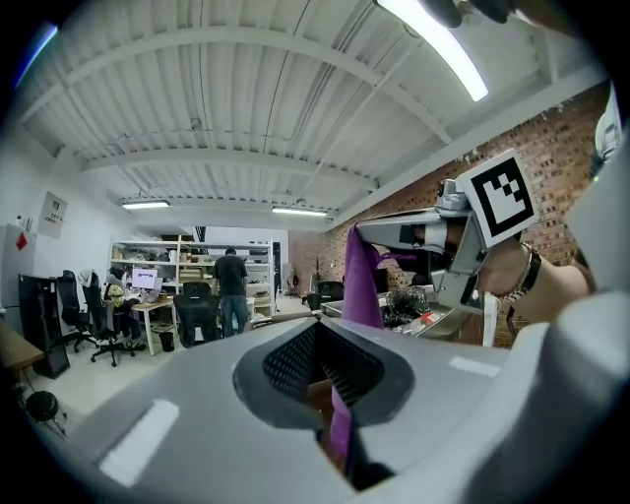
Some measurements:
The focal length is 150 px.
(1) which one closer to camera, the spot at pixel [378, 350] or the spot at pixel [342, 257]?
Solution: the spot at pixel [378, 350]
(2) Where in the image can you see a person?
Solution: [233, 286]
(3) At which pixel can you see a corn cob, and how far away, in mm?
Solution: I'd need a view that shows the corn cob, and this one doesn't.
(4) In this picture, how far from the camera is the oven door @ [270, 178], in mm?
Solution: I can't find the oven door in this picture.
